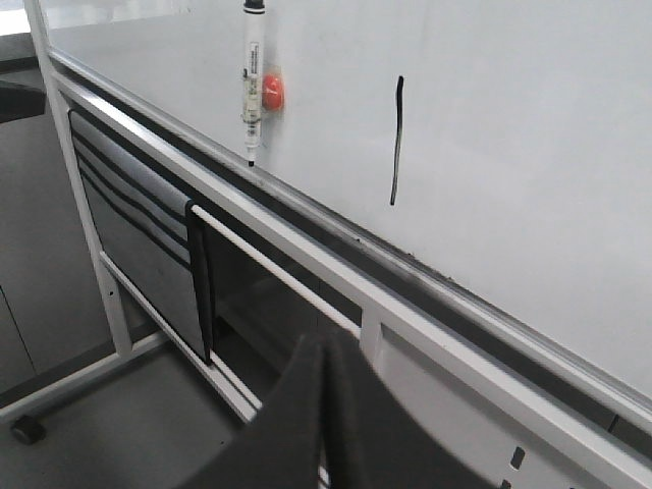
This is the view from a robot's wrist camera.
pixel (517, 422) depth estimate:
0.357 metres
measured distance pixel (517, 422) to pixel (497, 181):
0.184 metres
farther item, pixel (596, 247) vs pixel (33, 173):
Pixel (33, 173)
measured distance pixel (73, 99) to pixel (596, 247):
0.795 metres
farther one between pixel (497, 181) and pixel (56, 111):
Pixel (56, 111)
